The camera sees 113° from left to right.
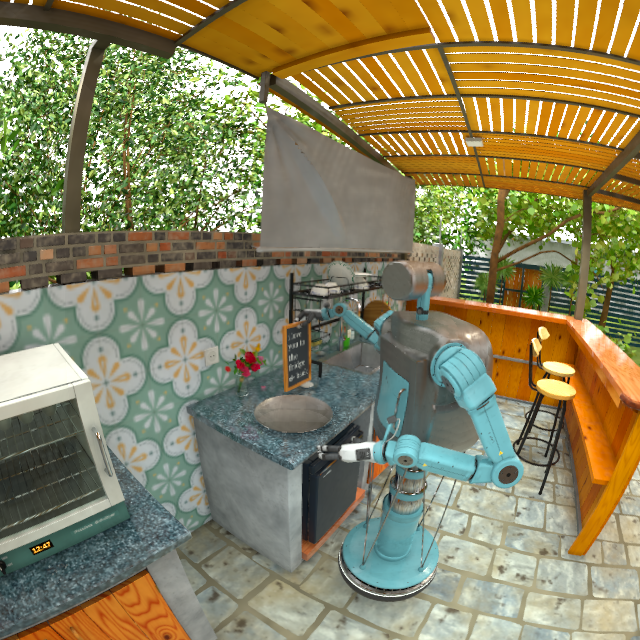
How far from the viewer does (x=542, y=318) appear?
2821 millimetres

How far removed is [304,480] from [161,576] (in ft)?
2.483

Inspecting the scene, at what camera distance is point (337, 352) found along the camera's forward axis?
229.1 centimetres

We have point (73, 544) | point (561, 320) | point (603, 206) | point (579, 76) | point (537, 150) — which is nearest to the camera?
point (73, 544)

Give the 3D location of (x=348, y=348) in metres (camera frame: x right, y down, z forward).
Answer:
(0.211, 0.211, 2.390)

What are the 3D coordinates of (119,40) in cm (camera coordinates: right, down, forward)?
(-73.8, -102.9, 71.3)

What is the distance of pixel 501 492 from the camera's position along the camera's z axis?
180.1 centimetres

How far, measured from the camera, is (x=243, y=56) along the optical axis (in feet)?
3.554

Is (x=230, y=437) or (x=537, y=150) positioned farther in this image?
(x=537, y=150)

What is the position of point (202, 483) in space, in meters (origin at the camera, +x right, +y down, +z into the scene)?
(-0.637, 0.886, 1.530)

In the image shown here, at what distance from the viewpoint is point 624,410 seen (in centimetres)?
125.4

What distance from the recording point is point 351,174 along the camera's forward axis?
80.34 inches

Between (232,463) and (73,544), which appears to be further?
(232,463)

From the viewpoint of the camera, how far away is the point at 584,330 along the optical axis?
86.97 inches

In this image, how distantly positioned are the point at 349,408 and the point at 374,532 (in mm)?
630

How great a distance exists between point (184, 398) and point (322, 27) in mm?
1690

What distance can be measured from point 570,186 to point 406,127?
6.774ft

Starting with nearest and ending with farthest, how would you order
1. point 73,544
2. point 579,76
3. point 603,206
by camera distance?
point 73,544
point 579,76
point 603,206

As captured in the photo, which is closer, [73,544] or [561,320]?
[73,544]

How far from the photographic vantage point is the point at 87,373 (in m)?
0.985

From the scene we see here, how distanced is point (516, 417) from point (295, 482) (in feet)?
8.843

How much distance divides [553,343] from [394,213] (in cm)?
220.3

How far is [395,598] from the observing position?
98.4 cm
